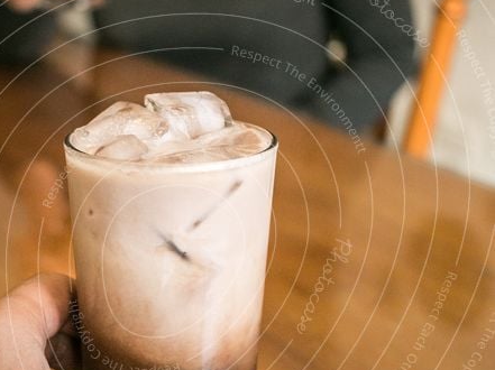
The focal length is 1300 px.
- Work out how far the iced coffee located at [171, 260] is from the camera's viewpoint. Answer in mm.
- 482 millimetres
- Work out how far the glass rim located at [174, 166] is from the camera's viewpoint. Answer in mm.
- 461 millimetres
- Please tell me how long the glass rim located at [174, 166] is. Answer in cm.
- 7.5 centimetres
